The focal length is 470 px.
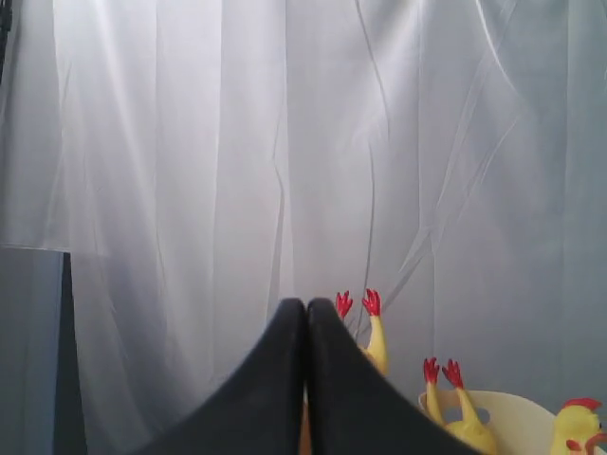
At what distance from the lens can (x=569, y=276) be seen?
2.930 ft

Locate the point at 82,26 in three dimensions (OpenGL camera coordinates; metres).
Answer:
(-0.390, 0.320, -0.836)

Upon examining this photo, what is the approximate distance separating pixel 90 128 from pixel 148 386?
1.639ft

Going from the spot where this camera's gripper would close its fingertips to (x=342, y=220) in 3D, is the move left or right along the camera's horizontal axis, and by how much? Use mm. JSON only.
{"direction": "right", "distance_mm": 74}

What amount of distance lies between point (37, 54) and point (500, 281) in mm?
944

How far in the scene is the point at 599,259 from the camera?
897 mm

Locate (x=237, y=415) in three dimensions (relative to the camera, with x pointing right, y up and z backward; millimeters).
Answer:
(-9, -30, -67)

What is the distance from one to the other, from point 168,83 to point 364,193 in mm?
406

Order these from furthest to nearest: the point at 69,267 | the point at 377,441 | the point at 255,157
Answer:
1. the point at 69,267
2. the point at 255,157
3. the point at 377,441

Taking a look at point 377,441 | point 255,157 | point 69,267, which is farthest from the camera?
point 69,267

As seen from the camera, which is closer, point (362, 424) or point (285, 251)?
point (362, 424)

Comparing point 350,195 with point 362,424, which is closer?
point 362,424

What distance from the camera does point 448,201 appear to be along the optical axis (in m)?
0.880

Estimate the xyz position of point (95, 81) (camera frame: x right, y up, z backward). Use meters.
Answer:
(-0.368, 0.222, -0.838)

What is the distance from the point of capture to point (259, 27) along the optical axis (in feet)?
2.759

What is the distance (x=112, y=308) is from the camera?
910 millimetres

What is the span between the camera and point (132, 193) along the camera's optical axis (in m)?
0.842

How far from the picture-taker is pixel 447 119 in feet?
2.890

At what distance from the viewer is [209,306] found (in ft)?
2.806

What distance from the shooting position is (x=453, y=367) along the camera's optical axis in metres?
0.752

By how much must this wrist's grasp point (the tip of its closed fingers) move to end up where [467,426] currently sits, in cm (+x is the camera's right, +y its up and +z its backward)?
(22.2, -26.6, -52.0)

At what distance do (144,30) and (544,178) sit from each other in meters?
0.784

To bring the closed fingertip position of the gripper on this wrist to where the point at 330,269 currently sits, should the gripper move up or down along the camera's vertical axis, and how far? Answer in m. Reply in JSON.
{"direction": "down", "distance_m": 0.085}

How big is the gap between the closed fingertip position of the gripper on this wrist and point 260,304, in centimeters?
75.3

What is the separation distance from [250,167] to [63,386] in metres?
0.621

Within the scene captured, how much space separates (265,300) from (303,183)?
8.90 inches

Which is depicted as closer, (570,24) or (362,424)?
(362,424)
